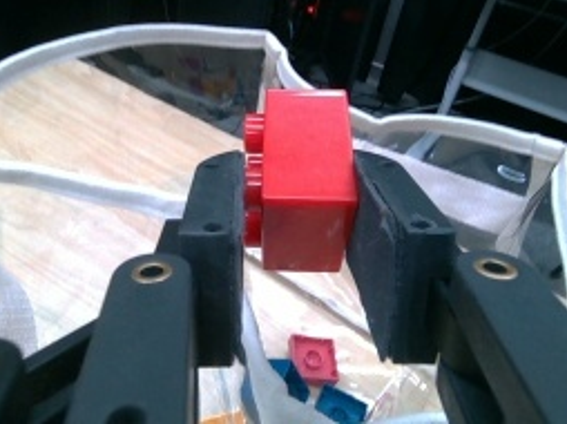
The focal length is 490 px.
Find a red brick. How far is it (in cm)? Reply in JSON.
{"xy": [302, 179], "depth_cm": 9.9}
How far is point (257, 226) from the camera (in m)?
0.10
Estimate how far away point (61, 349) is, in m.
0.07
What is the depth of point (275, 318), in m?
0.37
